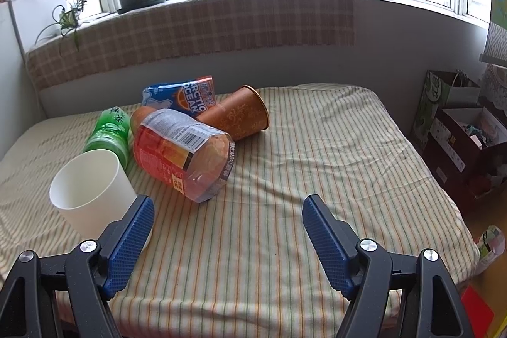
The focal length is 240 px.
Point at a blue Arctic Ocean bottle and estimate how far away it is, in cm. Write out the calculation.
Pixel: (178, 98)
Opposite edges: (144, 106), (214, 94)
Size in pixels = sqrt((214 - 144)^2 + (106 - 94)^2) = 71 px
Real size ≈ 11.8 cm
Depth = focal length * real size / size in pixels = 240 * 11.8 / 71 = 39.9 cm
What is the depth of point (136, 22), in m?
0.48
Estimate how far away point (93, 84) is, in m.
0.56
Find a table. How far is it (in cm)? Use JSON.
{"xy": [310, 186], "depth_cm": 25.5}
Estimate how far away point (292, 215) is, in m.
0.23
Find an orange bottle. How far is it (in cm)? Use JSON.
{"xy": [178, 152], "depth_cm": 22.3}
